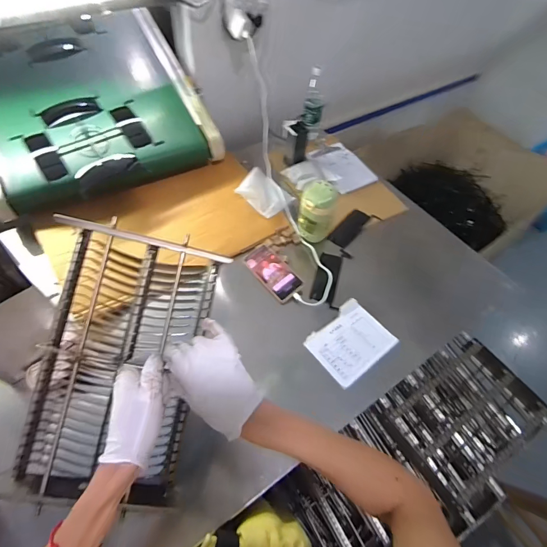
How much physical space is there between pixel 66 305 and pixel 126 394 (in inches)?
5.96

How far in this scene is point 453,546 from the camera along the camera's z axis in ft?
1.124

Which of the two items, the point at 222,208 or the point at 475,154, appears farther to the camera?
the point at 475,154

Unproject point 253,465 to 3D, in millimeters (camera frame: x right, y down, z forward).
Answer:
(-46, 443, 795)

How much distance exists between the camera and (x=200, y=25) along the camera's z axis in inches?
38.69

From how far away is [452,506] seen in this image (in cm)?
66.3

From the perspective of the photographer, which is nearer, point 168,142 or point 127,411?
point 127,411

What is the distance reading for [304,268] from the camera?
97.1 cm

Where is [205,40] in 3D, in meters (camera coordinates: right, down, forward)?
(-0.198, -0.683, 1.011)

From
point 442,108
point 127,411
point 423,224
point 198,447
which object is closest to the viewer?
point 127,411

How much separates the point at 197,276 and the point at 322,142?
85.9cm

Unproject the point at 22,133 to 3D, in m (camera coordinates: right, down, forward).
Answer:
(-0.637, -0.355, 0.874)

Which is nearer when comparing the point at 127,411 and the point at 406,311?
the point at 127,411

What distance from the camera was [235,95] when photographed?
1.110 metres

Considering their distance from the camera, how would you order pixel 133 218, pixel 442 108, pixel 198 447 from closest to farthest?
pixel 198 447 < pixel 133 218 < pixel 442 108

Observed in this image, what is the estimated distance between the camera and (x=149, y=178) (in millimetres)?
960

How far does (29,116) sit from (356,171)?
915 millimetres

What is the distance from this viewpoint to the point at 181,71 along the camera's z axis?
3.407 feet

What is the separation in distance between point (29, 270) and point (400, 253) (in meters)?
1.103

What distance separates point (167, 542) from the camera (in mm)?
710

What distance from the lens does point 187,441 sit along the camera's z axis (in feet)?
2.564

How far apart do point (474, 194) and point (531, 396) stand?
43.83 inches

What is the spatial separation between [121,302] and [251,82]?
2.867 ft
